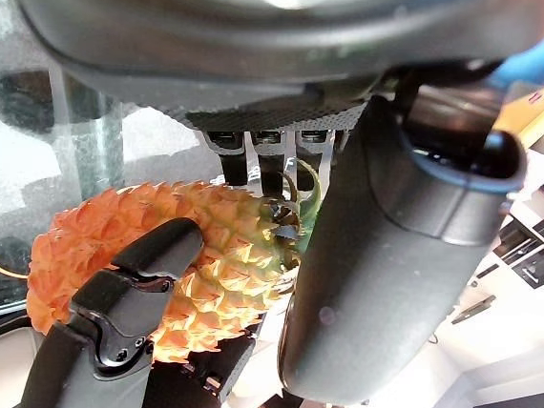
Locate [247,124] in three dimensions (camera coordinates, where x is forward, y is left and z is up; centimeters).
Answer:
(9.1, 0.8, 2.4)

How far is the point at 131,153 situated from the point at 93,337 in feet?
0.821

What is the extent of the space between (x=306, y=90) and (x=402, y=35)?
0.066 feet

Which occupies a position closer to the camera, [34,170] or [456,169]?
[456,169]

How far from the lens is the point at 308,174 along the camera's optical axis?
0.137m

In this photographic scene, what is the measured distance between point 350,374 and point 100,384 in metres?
0.082

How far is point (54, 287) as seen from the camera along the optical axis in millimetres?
124

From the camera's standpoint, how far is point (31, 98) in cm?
22.5

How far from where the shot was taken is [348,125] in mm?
88

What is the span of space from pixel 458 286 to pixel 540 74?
45mm

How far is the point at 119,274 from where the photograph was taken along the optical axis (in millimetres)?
105

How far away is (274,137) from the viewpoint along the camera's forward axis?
11.8 centimetres

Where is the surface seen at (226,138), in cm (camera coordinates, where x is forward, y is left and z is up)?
(11.7, 1.8, 2.6)

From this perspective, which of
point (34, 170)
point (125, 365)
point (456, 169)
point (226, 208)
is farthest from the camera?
point (34, 170)

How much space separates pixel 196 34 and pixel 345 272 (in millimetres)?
56

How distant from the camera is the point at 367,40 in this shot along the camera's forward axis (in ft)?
0.161

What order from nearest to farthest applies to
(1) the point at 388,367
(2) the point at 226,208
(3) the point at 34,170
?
(1) the point at 388,367, (2) the point at 226,208, (3) the point at 34,170

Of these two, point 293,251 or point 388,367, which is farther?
point 293,251

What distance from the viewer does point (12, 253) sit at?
12.52 inches

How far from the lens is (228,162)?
130mm

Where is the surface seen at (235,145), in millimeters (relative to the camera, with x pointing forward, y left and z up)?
(121, 15, 24)

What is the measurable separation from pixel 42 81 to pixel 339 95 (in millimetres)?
248

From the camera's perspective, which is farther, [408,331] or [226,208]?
[226,208]
